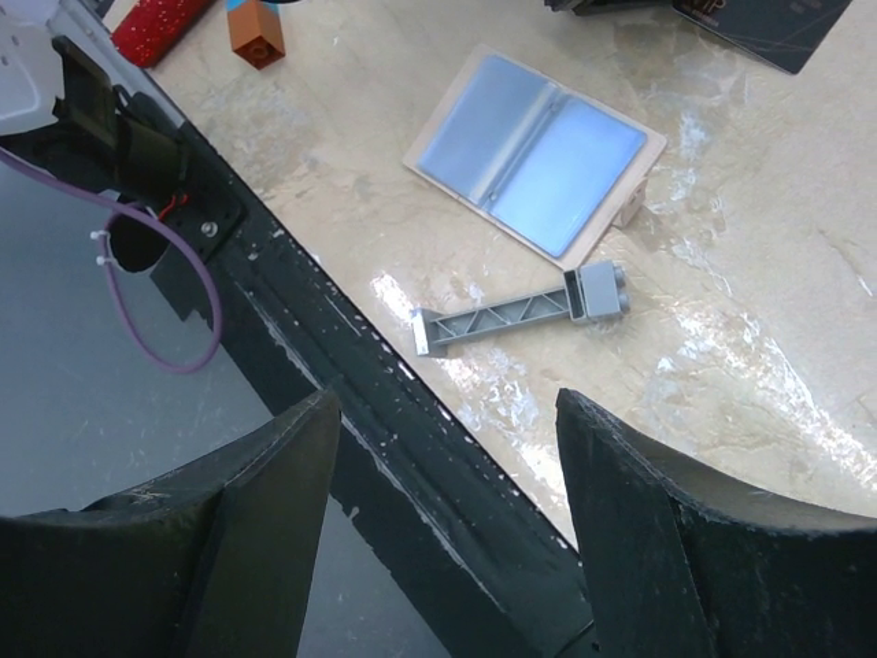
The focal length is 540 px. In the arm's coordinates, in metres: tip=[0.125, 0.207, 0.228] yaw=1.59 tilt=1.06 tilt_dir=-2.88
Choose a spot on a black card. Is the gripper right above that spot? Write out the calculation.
Black card: at (781, 30)
Going straight down, the gripper lands at: (580, 407)
Gap right in the image ~ 0.126 m
Gap up in the image ~ 0.222 m
Image right, in the arm's axes = (cos(yaw), sin(yaw)) = (cos(1.59), sin(1.59)) = (-0.019, 1.000)
Image up, in the arm's axes = (-sin(yaw), cos(yaw)) = (-1.000, -0.019)
Move = gap right * image right + gap up * image up = 0.126 * (-0.019, 1.000) + 0.222 * (-1.000, -0.019) = (-0.224, 0.122) m
Goal = tip + move = (0.125, 0.207) + (-0.224, 0.122) = (-0.099, 0.329) m
Length of the move = sqrt((-0.224)**2 + 0.122**2) = 0.255 m
Lined up (within 0.02 m)? 0.255 >= 0.02, so no
